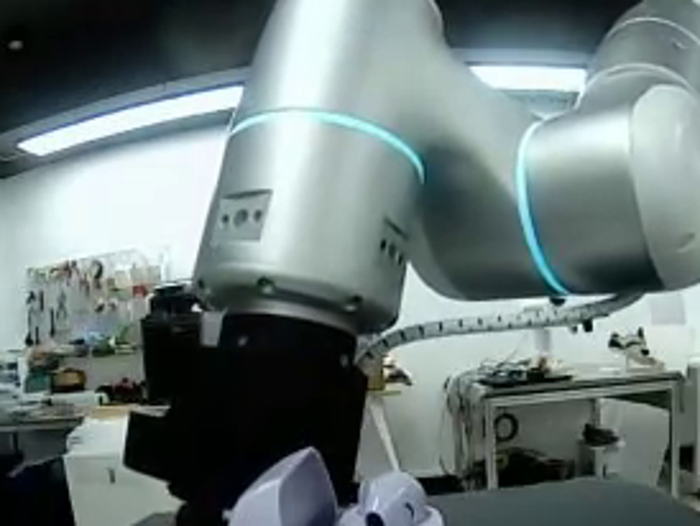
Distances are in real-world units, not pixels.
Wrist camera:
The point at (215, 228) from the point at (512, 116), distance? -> 0.5 feet
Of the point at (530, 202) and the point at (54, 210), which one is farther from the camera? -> The point at (54, 210)
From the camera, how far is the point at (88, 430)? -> 6.7 feet
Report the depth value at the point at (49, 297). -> 11.0 feet
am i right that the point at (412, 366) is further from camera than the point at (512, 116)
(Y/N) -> Y
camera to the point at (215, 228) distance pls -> 0.7 feet
